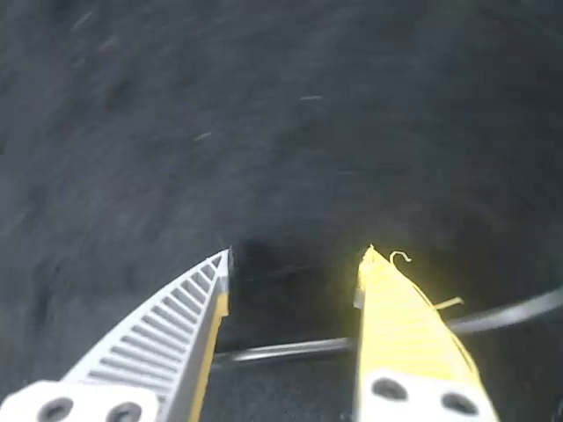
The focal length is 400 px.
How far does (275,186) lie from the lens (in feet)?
0.400

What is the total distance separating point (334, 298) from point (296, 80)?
0.067 meters

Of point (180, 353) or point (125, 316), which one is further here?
point (125, 316)

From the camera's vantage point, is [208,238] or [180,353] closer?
[180,353]

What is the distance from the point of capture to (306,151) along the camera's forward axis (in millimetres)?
120

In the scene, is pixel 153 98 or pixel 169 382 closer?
pixel 169 382

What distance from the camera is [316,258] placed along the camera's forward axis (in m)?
0.124

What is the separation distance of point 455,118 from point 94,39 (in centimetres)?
11.1

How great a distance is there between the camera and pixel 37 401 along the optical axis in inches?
2.69

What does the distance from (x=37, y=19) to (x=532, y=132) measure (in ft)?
0.501

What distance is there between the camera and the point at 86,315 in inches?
5.24

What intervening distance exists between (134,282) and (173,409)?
6.3cm

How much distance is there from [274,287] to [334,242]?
24 millimetres

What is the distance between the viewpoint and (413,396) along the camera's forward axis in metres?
0.070

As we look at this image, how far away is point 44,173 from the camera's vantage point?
0.130m

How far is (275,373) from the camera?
0.425ft

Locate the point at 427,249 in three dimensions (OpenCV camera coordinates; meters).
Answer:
(0.047, 0.013, 0.121)

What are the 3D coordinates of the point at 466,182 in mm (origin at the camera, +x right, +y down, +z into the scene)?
(57, -7, 118)

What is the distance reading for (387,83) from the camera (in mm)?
116

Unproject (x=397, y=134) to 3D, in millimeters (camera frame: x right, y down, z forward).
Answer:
(37, -21, 118)

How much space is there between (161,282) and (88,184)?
0.039 meters
